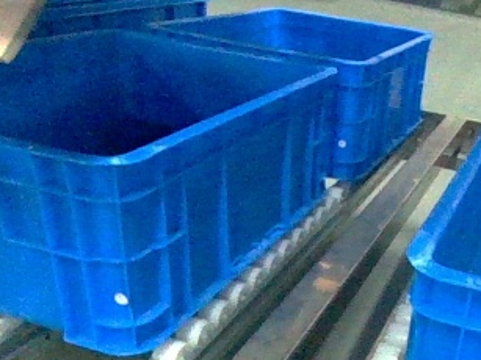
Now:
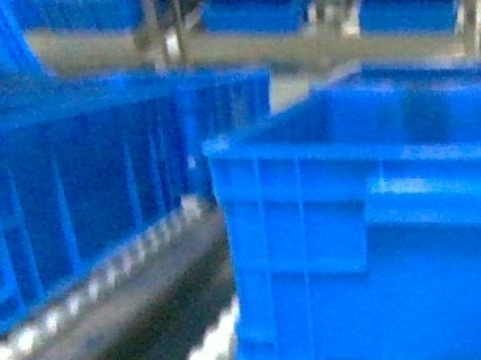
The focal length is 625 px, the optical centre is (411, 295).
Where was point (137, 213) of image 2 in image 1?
[284, 204]
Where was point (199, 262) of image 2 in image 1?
[345, 283]
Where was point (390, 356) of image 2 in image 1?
out of view
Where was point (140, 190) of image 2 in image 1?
[291, 176]
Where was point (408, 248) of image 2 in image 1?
out of view
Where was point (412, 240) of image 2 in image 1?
out of view
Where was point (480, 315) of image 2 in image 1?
out of view
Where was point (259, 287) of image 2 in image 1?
out of view
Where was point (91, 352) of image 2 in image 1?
out of view
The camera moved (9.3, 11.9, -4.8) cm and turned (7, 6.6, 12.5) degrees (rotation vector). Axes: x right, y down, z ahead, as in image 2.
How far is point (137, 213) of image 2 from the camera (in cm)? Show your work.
In image 1: (284, 204)
Lens distortion: small
Corrected for the turn = (284, 204) rotated by (-7, -6.6, -12.5) degrees = (200, 317)
Disparity in y = 317 − 213 = 104 px
Pixels from centre = 317 − 295 = 22 px
Depth = (focal length × move down − pixels from centre × move ahead) / disparity = (625 × 11.9 − 22 × (-4.8)) / 104 = (7437.5 − (-105.6)) / 104 = 7543.1 / 104 = 72.5 cm
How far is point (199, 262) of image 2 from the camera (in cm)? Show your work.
In image 1: (345, 283)
Lens distortion: small
Corrected for the turn = (345, 283) rotated by (-7, -6.6, -12.5) degrees = (278, 383)
Disparity in y = 383 − 262 = 121 px
Pixels from centre = 383 − 295 = 88 px
Depth = (focal length × move down − pixels from centre × move ahead) / disparity = (625 × 11.9 − 88 × (-4.8)) / 121 = (7437.5 − (-422.4)) / 121 = 7859.9 / 121 = 65.0 cm
